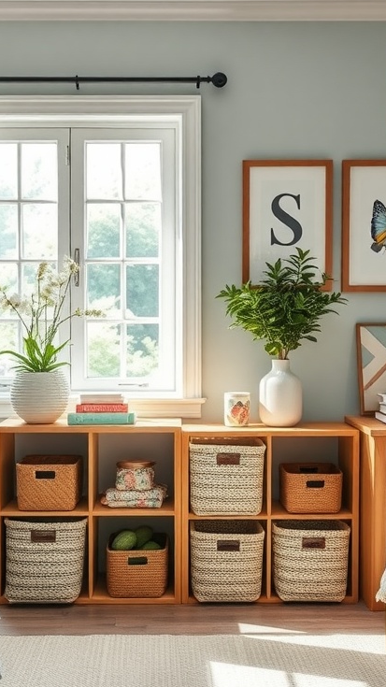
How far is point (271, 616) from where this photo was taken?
386cm

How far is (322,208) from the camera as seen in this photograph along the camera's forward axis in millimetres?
4386

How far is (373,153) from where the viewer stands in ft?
14.4

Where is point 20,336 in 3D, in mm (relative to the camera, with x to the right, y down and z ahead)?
(-830, -31, 4477)

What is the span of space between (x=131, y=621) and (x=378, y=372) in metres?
1.61

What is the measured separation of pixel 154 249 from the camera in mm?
4485

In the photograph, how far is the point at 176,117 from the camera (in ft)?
14.3

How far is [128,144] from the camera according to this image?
176 inches

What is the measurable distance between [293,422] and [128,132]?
1577 mm

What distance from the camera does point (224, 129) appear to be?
439cm

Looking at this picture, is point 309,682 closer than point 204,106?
Yes

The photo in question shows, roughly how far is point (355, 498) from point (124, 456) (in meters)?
1.10

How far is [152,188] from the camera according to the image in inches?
176

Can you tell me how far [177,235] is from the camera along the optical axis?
14.6 feet

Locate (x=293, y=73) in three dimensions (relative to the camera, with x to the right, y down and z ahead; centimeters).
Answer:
(47, -126, 439)

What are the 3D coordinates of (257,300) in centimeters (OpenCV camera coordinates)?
(28, -19, 410)

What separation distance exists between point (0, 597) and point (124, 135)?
2.19 m

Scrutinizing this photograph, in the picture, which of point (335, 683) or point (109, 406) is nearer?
point (335, 683)

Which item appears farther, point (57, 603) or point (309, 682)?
point (57, 603)

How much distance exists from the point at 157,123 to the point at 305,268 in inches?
38.8

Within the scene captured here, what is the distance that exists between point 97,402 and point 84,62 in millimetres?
1591
